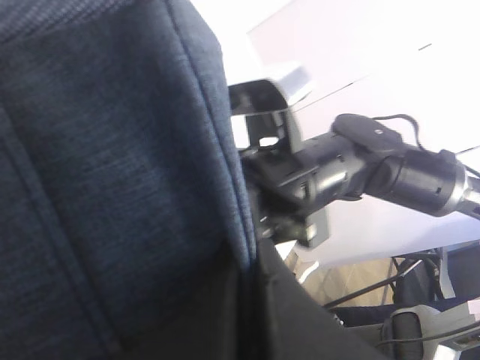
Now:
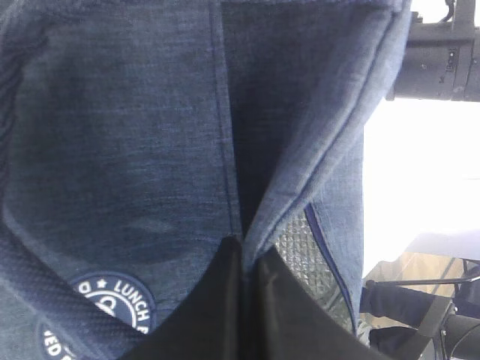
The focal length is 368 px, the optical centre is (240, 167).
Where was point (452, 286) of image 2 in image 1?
[389, 286]
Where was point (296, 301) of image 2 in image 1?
on the gripper
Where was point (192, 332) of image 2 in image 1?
on the gripper
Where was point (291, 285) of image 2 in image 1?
on the gripper
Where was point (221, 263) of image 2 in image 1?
on the gripper
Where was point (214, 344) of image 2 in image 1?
on the gripper
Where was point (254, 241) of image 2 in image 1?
moved
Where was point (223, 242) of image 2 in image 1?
on the gripper
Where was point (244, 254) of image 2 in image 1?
on the gripper
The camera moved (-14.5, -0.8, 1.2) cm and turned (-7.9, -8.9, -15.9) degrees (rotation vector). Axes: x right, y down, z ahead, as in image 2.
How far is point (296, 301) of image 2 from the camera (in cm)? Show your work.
Match in image 1: it moves with the camera, so can't triangulate
Depth ≈ 8.1 cm
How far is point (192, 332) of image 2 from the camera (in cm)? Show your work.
Match in image 1: it moves with the camera, so can't triangulate
Depth ≈ 6.9 cm
